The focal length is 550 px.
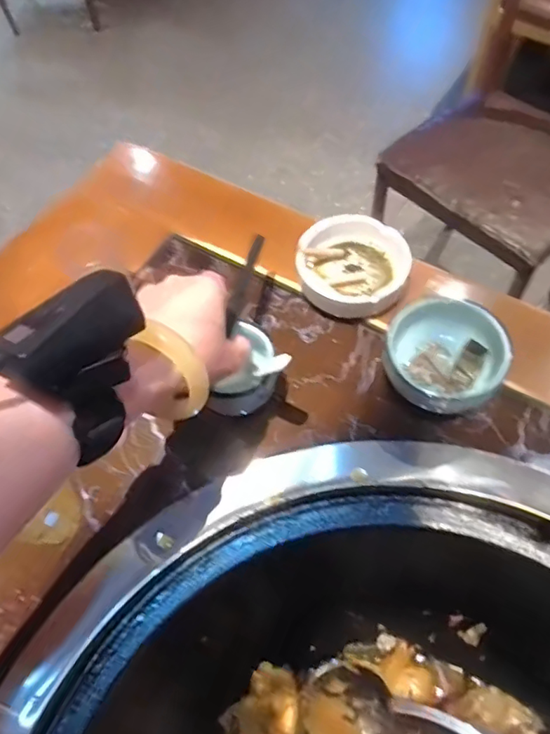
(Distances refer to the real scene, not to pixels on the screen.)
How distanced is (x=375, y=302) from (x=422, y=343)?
0.179ft

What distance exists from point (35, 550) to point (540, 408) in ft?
1.391

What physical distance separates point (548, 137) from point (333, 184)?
2.418ft

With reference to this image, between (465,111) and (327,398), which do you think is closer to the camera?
(327,398)

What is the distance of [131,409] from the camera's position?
11.41 inches

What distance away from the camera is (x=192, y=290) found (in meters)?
0.358

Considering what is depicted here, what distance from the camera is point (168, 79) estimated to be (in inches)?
96.50

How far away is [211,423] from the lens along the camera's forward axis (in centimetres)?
47.5

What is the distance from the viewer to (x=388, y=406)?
475mm

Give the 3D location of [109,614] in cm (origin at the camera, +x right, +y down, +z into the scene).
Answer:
(-11.9, 17.8, 39.5)

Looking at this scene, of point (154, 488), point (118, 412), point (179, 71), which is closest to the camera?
point (118, 412)

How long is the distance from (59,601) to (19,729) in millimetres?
78

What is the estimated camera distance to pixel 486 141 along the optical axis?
3.563 feet

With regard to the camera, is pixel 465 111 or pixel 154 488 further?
pixel 465 111

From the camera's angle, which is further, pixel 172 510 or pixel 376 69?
pixel 376 69

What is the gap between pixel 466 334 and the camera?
0.473m

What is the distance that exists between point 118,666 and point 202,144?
164.1cm

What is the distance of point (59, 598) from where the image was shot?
15.81 inches

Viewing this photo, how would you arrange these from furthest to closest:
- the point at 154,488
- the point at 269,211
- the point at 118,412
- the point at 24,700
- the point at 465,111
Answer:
the point at 465,111
the point at 269,211
the point at 154,488
the point at 24,700
the point at 118,412

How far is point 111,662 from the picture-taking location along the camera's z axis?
15.49 inches

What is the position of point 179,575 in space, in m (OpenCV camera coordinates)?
(-0.072, 0.158, 0.417)

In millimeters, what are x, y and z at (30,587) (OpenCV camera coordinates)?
(-182, 164, 410)

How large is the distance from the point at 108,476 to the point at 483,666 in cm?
39.6
